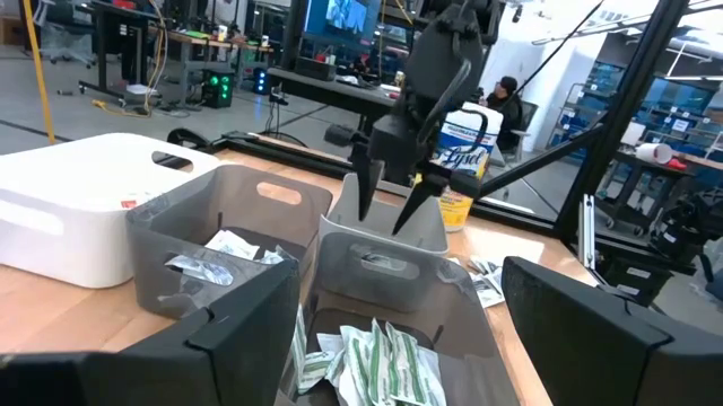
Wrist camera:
Q: Please report the distance between the lens and point (184, 232). (in centimeters)
A: 39.2 centimeters
Q: which one is more distant point (259, 296) or point (76, 28)
A: Point (76, 28)
Q: Check if point (312, 173) is closer to camera than point (167, 102). (Y/N)
A: Y
